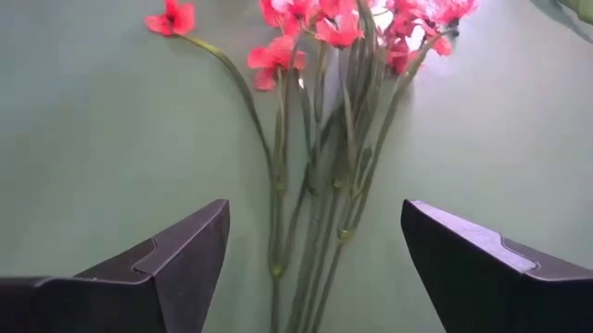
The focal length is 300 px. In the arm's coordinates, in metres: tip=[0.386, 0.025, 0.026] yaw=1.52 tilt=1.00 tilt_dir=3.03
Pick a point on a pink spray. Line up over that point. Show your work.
Pink spray: pixel (343, 110)
Spot straight below the gripper: (310, 249)
Offset right in the picture ≈ 0.020 m
Offset up in the picture ≈ 0.082 m
Picture right, in the arm's axes = (cos(yaw), sin(yaw)) = (cos(1.52), sin(1.52)) = (0.051, 0.999)
Picture up, in the arm's axes = (-sin(yaw), cos(yaw)) = (-0.999, 0.051)
Move = offset right · picture right + offset up · picture up = 0.020 · (0.051, 0.999) + 0.082 · (-0.999, 0.051) = (-0.081, 0.024) m
Goal = tip + move = (0.386, 0.025) + (-0.081, 0.024) = (0.305, 0.049) m
Length of the move = √((-0.081)² + 0.024²) = 0.084 m
Already lined up (within 0.02 m)? 0.084 ≥ 0.02, so no
